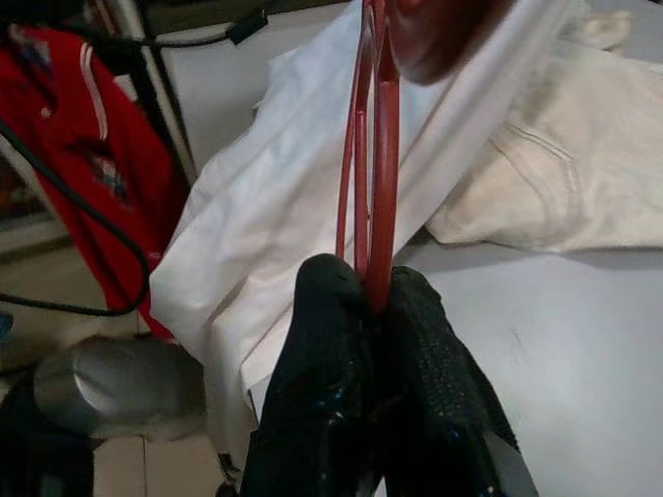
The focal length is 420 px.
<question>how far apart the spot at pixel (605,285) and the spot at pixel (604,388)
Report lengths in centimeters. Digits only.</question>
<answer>7.0</answer>
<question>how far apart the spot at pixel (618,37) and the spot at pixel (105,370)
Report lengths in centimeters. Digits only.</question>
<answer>58.0</answer>
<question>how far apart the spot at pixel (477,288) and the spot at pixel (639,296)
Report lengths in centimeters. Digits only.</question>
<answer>9.7</answer>
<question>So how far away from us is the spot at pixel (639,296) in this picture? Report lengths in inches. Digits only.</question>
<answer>10.0</answer>
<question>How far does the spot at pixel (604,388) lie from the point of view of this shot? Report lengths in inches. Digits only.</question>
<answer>8.6</answer>
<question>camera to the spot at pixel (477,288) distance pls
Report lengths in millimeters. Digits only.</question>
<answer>261</answer>
